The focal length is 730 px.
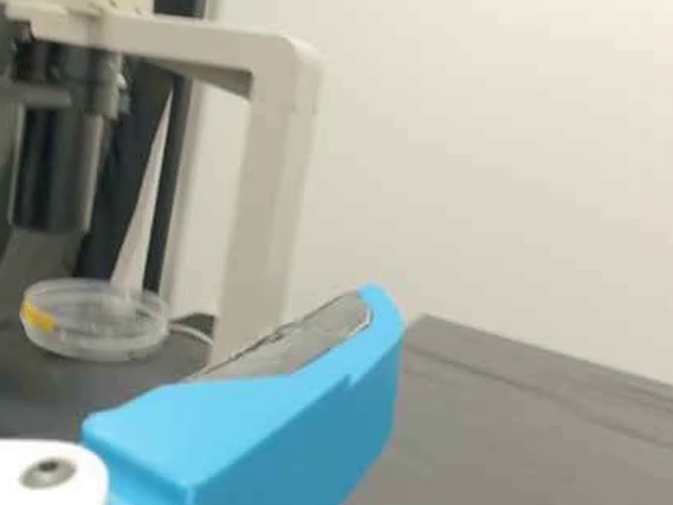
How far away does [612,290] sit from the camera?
2.978 feet

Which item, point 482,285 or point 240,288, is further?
point 482,285

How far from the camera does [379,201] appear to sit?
3.262 feet

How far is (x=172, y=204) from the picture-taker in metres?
1.09

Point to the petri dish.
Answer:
(96, 321)

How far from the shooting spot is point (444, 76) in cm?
95.5

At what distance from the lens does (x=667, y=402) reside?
737mm

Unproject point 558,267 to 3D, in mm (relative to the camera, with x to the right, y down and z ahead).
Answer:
(271, 18, 922)

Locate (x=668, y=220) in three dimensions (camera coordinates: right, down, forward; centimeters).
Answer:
(38.4, -3.8, 88.4)

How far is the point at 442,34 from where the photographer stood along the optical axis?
0.95 metres

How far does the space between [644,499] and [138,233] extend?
0.84 meters

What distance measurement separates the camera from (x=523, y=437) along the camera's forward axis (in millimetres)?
551

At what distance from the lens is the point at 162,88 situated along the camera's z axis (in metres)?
1.07

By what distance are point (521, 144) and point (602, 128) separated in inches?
3.65

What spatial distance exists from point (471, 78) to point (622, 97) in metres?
0.18

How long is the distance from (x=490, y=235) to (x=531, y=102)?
0.17 m

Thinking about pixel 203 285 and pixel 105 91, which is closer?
pixel 105 91
